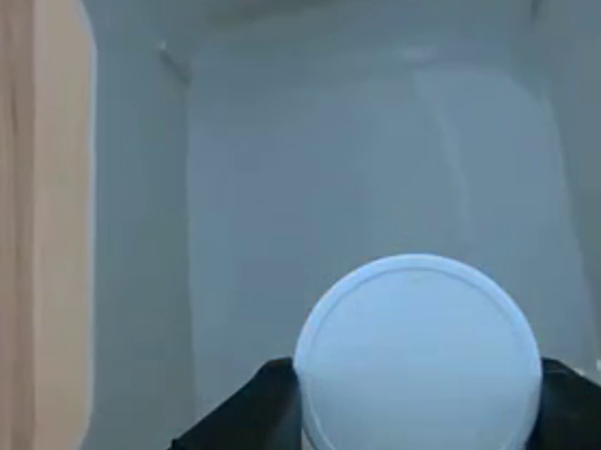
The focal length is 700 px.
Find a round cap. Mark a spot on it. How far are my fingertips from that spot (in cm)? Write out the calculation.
Where the fingertips would meet: pixel (409, 387), depth ~ 10.9 cm
Round cap: pixel (416, 349), depth ~ 9.5 cm
Forward = object depth - fingertip depth = 9.5 - 10.9 = -1.4 cm
Right of the fingertips ~ 0.0 cm
Down from the fingertips ~ -0.7 cm
Distance = sqrt(forward**2 + right**2 + down**2) = sqrt((-1.4)**2 + 0.0**2 + (-0.7)**2) = 1.6 cm
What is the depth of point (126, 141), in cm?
20.1
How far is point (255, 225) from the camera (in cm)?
22.9
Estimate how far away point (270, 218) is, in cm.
22.9
